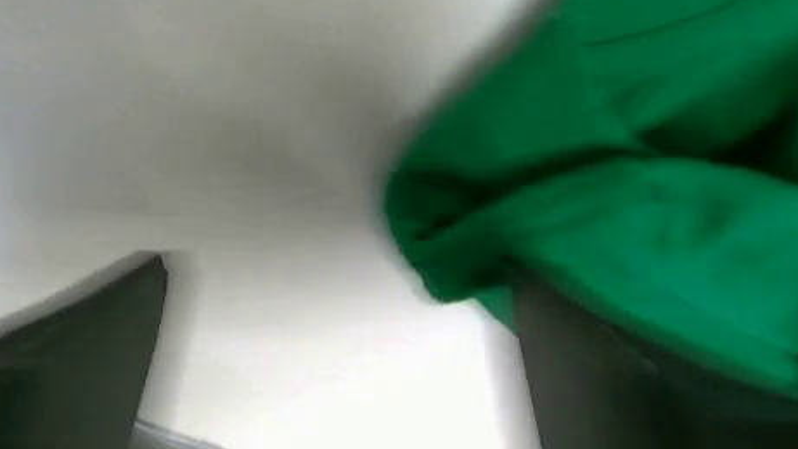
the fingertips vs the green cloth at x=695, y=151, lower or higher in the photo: Lower.
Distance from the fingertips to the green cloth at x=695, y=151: 90 mm.
